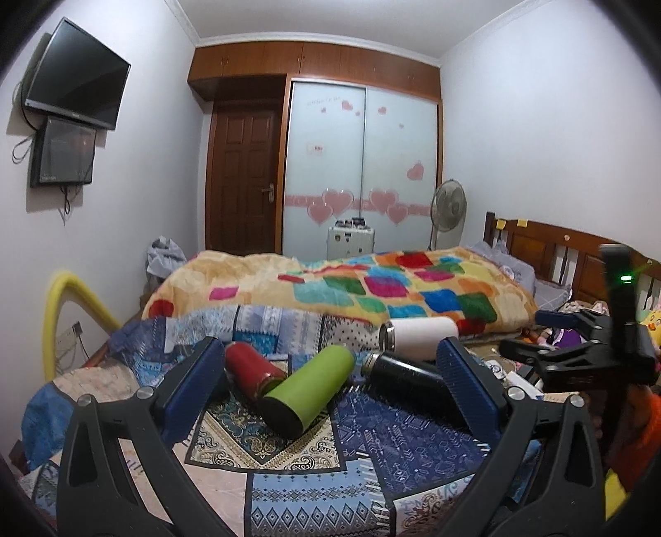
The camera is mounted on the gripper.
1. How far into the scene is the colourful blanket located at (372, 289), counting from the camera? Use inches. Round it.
About 36 inches.
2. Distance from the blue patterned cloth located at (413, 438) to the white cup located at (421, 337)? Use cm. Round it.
Close to 19 centimeters.
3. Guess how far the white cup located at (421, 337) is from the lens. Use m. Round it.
Somewhere near 0.41 meters.
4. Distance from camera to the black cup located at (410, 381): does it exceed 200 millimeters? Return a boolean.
true
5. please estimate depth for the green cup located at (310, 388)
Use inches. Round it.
The green cup located at (310, 388) sits about 11 inches away.
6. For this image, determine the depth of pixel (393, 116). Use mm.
The camera is 2096 millimeters from pixel (393, 116).
